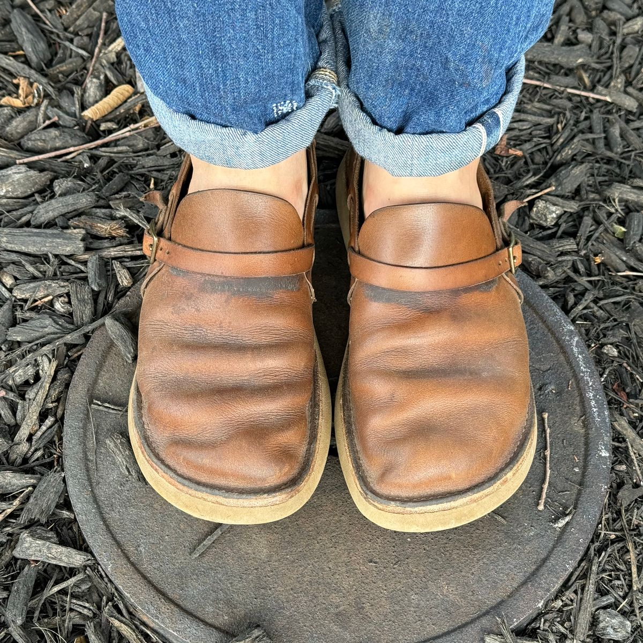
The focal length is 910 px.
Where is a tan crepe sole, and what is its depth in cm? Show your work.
Position in the image: (409, 510)
Opposite edges: (340, 165), (450, 528)
Size in pixels = √((450 - 340)² + (528 - 165)²) = 379 px
Actual size ≈ 20.5 cm
Distance from the camera = focal length · actual size / size in pixels = 910 · 20.5 / 379 = 49.2 cm
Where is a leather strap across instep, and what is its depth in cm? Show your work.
Position in the image: (434, 274)
Opposite edges: (353, 276), (520, 263)
Size in pixels = √((520 - 353)² + (276 - 263)²) = 168 px
Actual size ≈ 9.2 cm
Distance from the camera = focal length · actual size / size in pixels = 910 · 9.2 / 168 = 49.8 cm
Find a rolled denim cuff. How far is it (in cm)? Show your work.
Position in the image: (267, 139)
Opposite edges: (184, 148), (338, 89)
Size in pixels = √((338 - 184)² + (148 - 89)²) = 165 px
Actual size ≈ 8.2 cm
Distance from the camera = focal length · actual size / size in pixels = 910 · 8.2 / 165 = 45.2 cm
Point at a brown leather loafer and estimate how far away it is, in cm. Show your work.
Position in the image: (433, 361)
Opposite edges: (422, 204), (440, 528)
Size in pixels = √((440 - 422)² + (528 - 204)²) = 324 px
Actual size ≈ 17.9 cm
Distance from the camera = focal length · actual size / size in pixels = 910 · 17.9 / 324 = 50.3 cm
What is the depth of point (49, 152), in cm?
65.9
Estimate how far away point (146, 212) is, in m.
0.63
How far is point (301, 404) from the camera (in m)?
0.50
